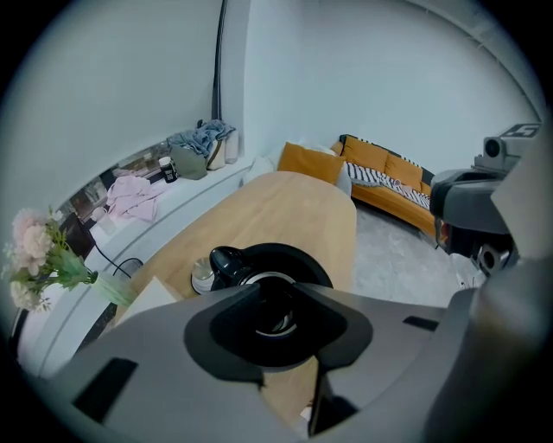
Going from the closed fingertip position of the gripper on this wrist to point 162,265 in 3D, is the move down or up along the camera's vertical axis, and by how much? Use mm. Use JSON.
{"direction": "down", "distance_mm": 64}

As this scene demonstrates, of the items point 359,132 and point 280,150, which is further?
point 359,132

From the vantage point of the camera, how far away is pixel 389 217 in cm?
120.5

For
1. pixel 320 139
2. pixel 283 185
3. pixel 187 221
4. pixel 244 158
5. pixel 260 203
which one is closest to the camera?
pixel 260 203

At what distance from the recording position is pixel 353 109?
1.093 meters

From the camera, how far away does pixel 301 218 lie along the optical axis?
1.426 feet

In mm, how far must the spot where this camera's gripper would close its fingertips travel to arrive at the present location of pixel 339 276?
254

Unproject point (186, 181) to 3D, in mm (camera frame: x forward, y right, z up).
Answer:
(661, -532, 234)

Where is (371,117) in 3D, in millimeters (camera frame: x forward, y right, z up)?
(1059, 1080, 1189)

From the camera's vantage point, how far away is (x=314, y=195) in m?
0.538

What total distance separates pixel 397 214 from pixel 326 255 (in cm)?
126.5

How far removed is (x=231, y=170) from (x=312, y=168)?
593 mm

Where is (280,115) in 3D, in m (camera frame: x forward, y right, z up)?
(1.066, 0.036, 1.027)

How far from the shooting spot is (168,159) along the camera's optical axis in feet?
1.896

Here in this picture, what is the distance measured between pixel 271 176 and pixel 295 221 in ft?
1.052

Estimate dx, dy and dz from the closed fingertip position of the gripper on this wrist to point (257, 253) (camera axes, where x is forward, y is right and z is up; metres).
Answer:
(0.001, -0.024, 0.026)

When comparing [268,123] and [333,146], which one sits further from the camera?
[333,146]

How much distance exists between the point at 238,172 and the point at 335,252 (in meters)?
0.908

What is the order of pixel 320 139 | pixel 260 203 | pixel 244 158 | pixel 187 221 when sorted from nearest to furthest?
pixel 260 203 → pixel 187 221 → pixel 244 158 → pixel 320 139

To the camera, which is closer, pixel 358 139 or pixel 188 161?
pixel 188 161

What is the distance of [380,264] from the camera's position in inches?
32.28

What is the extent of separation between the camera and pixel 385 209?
1.052 m

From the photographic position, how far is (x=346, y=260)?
0.329 meters

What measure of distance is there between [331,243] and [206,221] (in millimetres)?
394

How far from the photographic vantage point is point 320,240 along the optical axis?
37.6 centimetres

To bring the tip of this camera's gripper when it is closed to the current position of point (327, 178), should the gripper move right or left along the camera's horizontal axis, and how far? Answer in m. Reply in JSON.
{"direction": "right", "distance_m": 0.354}

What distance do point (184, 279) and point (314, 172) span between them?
0.940 metres
